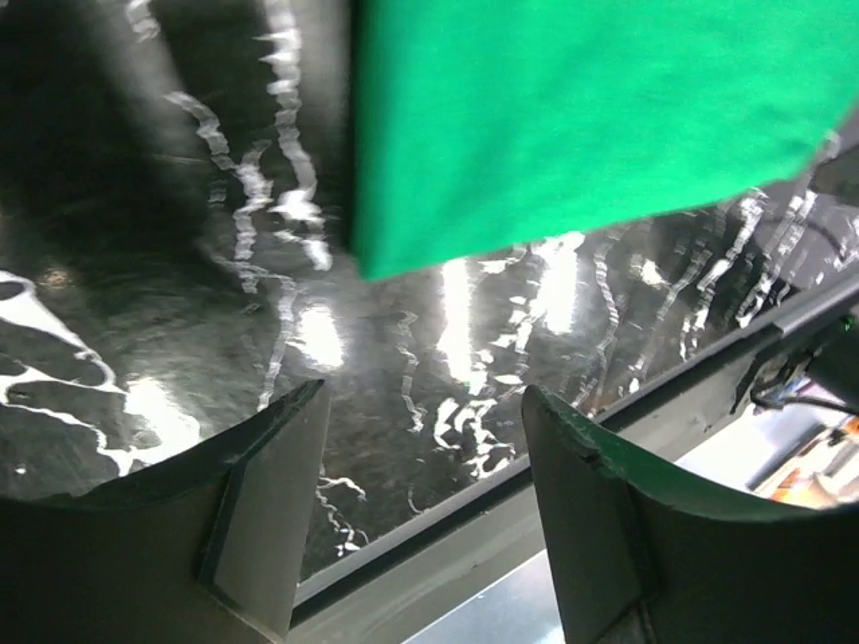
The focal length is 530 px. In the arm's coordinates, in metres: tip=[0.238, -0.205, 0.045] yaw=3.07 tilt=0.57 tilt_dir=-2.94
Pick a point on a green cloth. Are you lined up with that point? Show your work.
Green cloth: pixel (517, 121)
Where the gripper would land: (365, 320)
Gap right in the picture ≈ 0.041 m
Gap up in the picture ≈ 0.064 m
Picture right, in the arm's axes = (cos(yaw), sin(yaw)) = (cos(3.07), sin(3.07)) = (-0.997, 0.072)
Picture up, in the arm's axes = (-sin(yaw), cos(yaw)) = (-0.072, -0.997)
Move = gap right · picture right + gap up · picture up = 0.041 · (-0.997, 0.072) + 0.064 · (-0.072, -0.997) = (-0.045, -0.061) m
Goal = tip + move = (0.238, -0.205) + (-0.045, -0.061) = (0.193, -0.266) m
Length of the move = √((-0.045)² + (-0.061)²) = 0.076 m
Lined up (within 0.02 m)? 0.076 ≥ 0.02, so no
